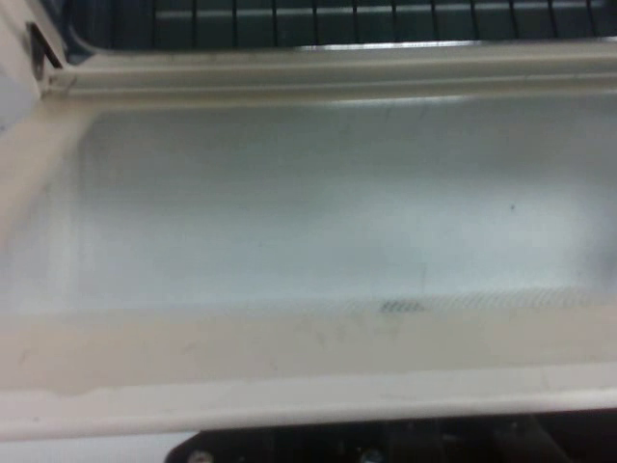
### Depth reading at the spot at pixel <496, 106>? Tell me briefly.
Roughly 14.2 in from the viewpoint.

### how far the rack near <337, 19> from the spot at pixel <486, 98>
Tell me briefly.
Looks like 4.2 in.

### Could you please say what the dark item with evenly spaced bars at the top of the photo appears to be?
It appears to be a wire rack.

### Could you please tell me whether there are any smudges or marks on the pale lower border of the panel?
Yes, there are some faint smudges on the pale lower border.

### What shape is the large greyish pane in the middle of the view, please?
The pane looks roughly rectangular.

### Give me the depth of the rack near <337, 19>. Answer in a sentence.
It's about 14.7 in away.

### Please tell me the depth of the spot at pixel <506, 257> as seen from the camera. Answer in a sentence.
It's roughly 13.0 in from the lens.

